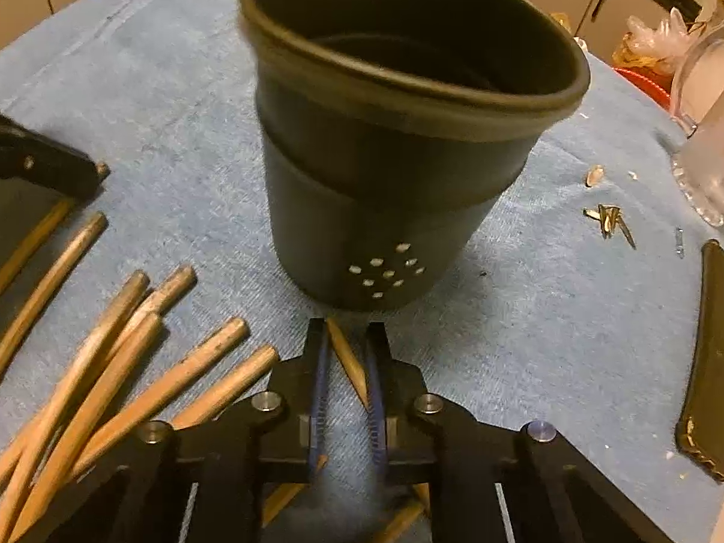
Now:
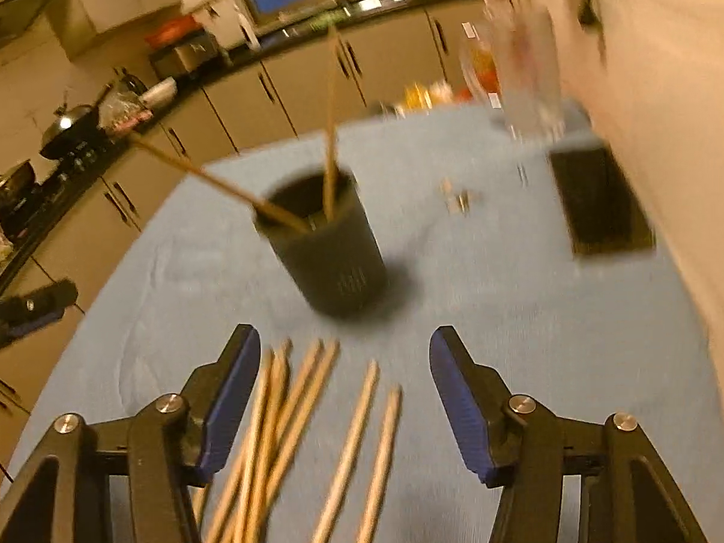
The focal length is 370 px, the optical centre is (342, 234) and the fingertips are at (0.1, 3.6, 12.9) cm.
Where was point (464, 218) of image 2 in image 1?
[601, 247]
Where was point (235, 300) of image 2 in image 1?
[168, 113]
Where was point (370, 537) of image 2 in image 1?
out of view
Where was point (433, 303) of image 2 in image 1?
[495, 376]
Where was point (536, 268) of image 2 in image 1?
[636, 410]
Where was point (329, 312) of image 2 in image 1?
[297, 278]
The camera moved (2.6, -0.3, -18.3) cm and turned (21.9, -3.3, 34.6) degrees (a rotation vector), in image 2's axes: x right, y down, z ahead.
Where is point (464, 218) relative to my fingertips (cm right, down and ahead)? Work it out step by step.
Match in image 1: (601, 247)
Lens distortion: too large to triangulate
Depth ≈ 33.6 cm
Right of the camera ≈ 11.6 cm
Down from the camera ≈ -1.5 cm
From the fingertips = (right, down, depth) - fingertips = (11.6, -1.5, 33.6) - (0.1, 3.6, 12.9) = (11.5, -5.1, 20.7) cm
Would closing now pinch that exact spot? no
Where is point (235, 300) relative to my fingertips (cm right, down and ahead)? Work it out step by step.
Match in image 1: (168, 113)
Lens distortion: large, but it mostly cancels out here
Corrected for the turn = (168, 113) rotated by (-21.9, 3.3, -34.6) degrees = (197, 361)
Parallax in y = 361 - 300 = 61 px
Pixels from centre = 361 - 234 = 127 px
Depth = (focal length · move down - pixels from centre · move ahead) / parallax = (370 · (-0.3) - 127 · (-18.3)) / 61 = (-111 - (-2324.1)) / 61 = 2213.1 / 61 = 36.3 cm
Right of the camera ≈ -10.9 cm
Down from the camera ≈ 6.6 cm
From the fingertips = (right, down, depth) - fingertips = (-10.9, 6.6, 36.3) - (0.1, 3.6, 12.9) = (-11.0, 3.0, 23.4) cm
Would closing now pinch that exact spot? no
